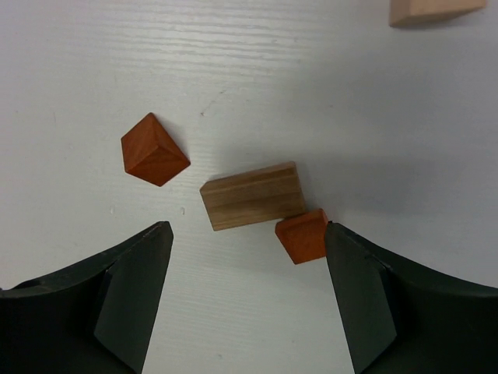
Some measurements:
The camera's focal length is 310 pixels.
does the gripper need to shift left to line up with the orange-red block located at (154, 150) yes
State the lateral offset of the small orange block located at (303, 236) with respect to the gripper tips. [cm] About 3.4cm right, I think.
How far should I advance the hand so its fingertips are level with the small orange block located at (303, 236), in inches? 0.6in along the approach axis.
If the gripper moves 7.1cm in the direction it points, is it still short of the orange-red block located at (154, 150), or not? no
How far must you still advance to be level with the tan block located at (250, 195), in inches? 1.3in from the fingertips.
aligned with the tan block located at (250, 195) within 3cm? yes
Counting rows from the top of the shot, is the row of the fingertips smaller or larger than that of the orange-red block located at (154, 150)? The row number is larger for the fingertips.
